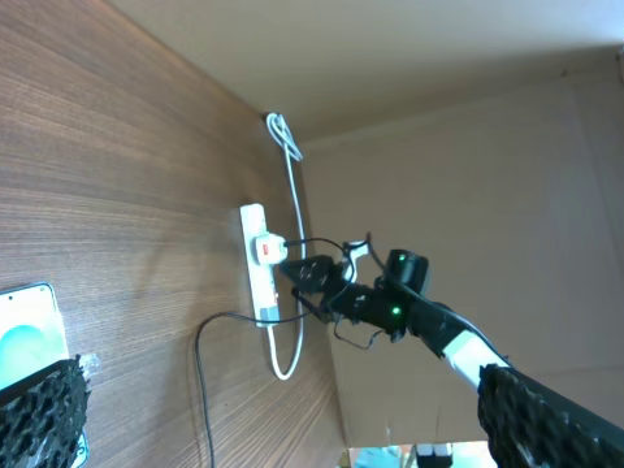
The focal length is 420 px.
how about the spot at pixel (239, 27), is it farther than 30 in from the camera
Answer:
no
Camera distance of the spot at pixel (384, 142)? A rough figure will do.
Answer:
104 cm
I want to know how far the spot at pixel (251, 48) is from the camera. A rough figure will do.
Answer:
62 cm
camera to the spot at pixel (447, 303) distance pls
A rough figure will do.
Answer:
101 cm
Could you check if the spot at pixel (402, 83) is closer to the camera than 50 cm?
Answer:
no
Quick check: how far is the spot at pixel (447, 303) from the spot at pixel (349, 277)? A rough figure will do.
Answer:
44 cm
